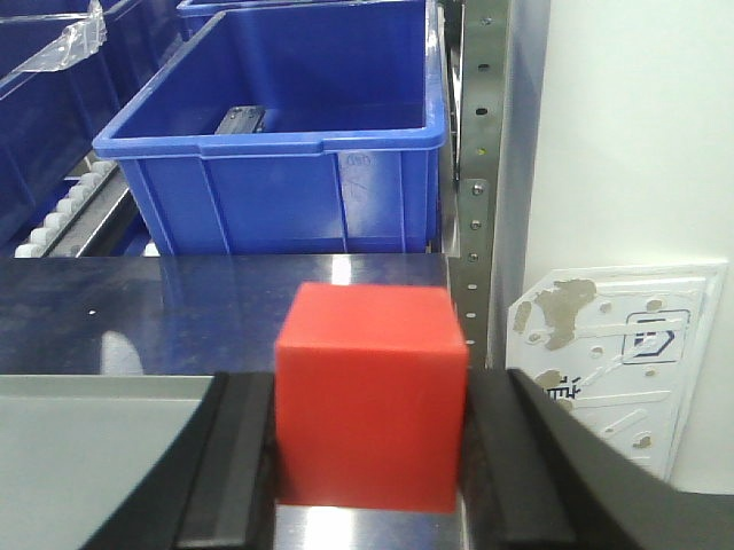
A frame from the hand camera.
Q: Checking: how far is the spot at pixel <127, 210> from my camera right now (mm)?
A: 751 mm
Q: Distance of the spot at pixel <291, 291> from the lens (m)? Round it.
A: 0.55 m
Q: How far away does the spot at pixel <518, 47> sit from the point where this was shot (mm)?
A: 794 mm
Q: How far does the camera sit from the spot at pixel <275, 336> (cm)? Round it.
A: 49 cm
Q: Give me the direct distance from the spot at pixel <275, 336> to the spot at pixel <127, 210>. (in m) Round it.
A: 0.38 m
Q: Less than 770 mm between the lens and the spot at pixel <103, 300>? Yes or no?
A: yes
